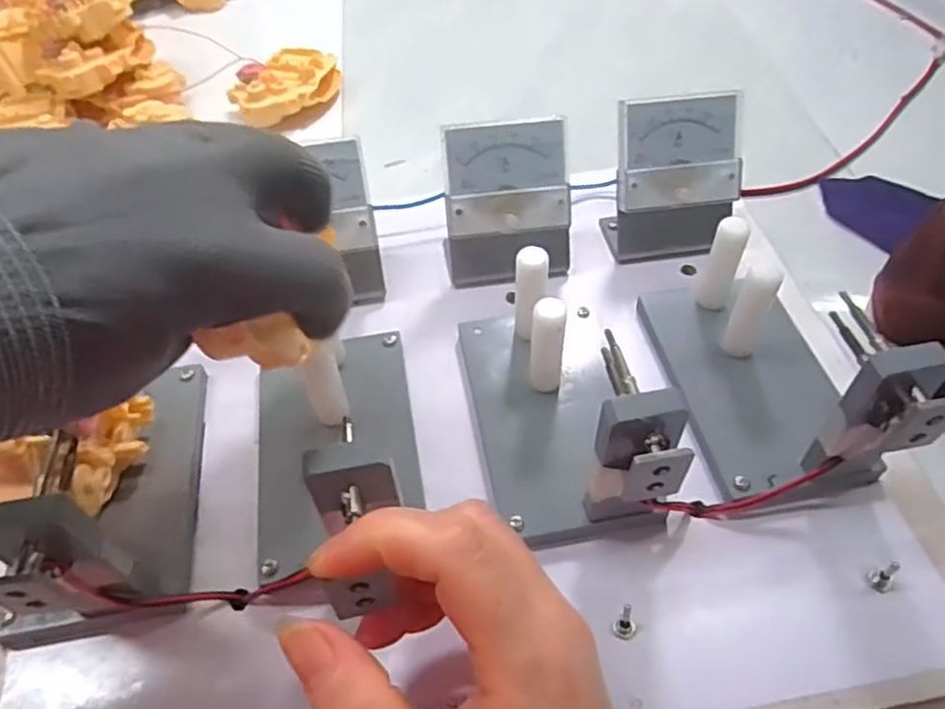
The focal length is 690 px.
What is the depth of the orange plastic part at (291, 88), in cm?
59.8
